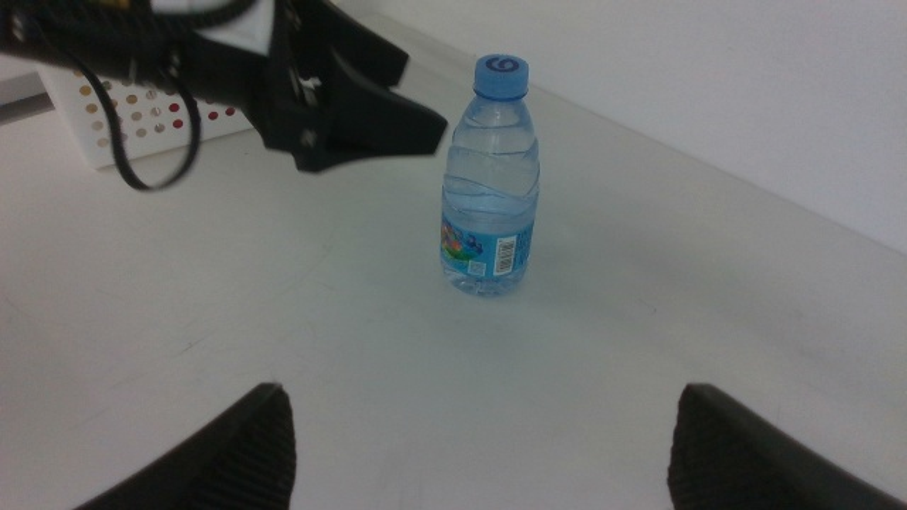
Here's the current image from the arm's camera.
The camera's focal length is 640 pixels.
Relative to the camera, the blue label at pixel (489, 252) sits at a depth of 41.9 cm.
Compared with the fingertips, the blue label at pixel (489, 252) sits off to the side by 1.5 cm to the right.
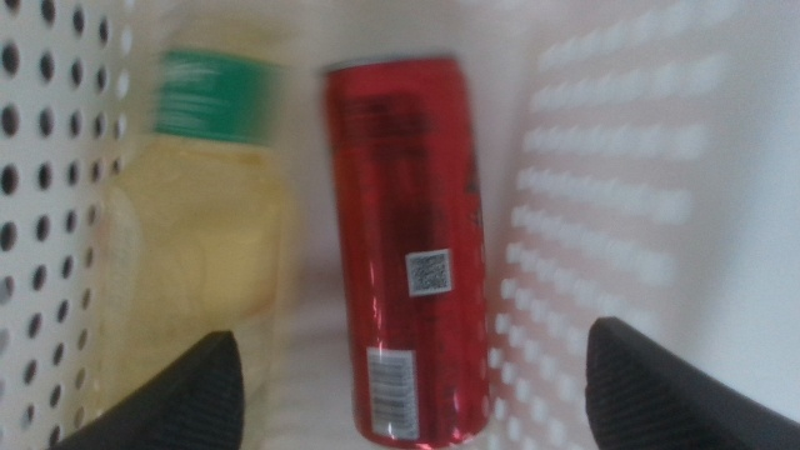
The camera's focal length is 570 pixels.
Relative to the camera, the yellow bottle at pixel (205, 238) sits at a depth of 17.8 cm.
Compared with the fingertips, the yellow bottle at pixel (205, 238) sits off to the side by 6.5 cm to the left.
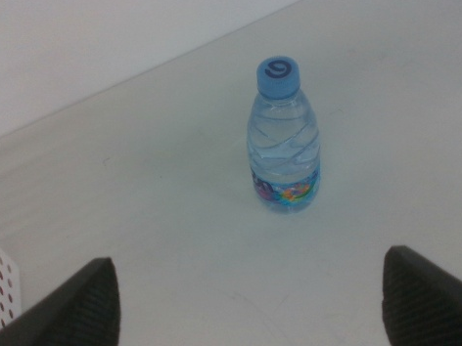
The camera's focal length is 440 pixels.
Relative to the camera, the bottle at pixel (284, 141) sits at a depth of 37.2 cm.
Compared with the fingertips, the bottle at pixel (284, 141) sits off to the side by 3.3 cm to the right.
